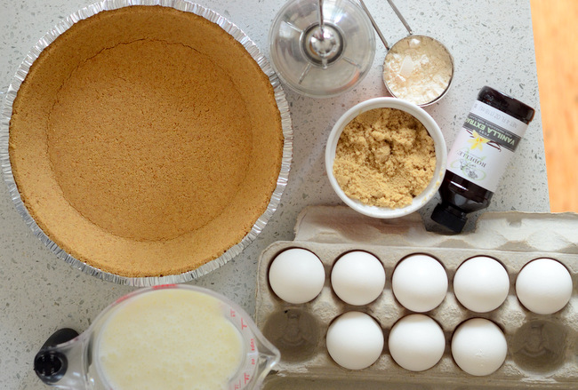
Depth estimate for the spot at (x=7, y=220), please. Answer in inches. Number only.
26.0
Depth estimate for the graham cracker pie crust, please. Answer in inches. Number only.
25.1
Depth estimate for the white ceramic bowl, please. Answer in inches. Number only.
24.3
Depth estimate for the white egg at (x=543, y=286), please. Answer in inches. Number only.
24.0
